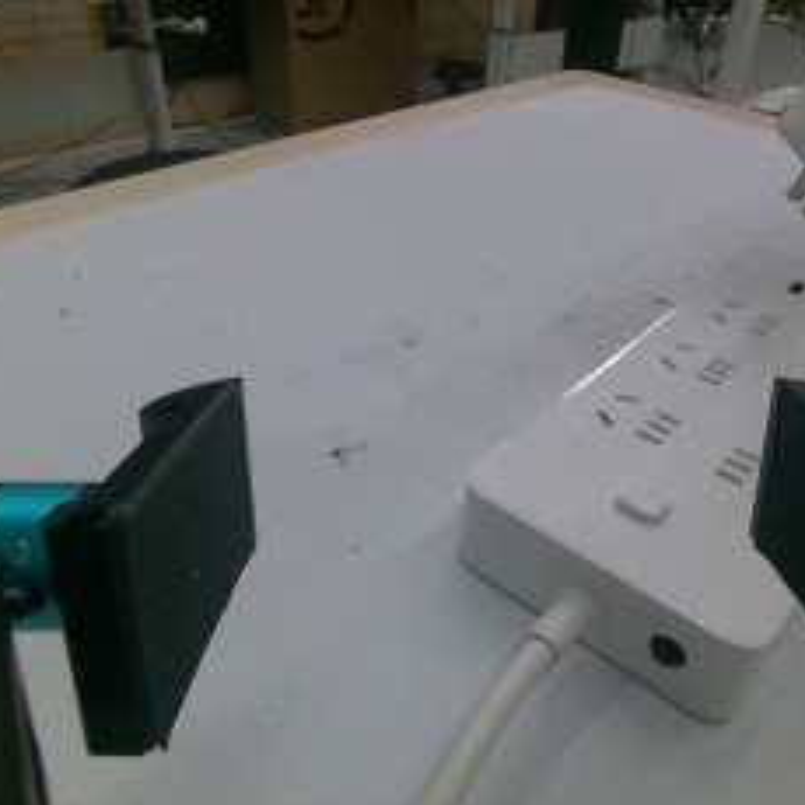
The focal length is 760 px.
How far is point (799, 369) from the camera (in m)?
0.261
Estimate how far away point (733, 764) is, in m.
0.178
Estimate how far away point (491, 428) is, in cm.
27.6
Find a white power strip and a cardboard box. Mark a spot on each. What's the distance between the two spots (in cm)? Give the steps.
White power strip: pixel (610, 495), depth ≈ 20.6 cm
Cardboard box: pixel (330, 47), depth ≈ 247.9 cm
Difference in the image plane ≈ 130.4 cm
Depth difference = 247.9 - 20.6 = 227.3 cm
Straight-line distance = sqrt(difference in the image plane^2 + depth difference^2) = sqrt(130.4^2 + 227.3^2) = 262.0 cm
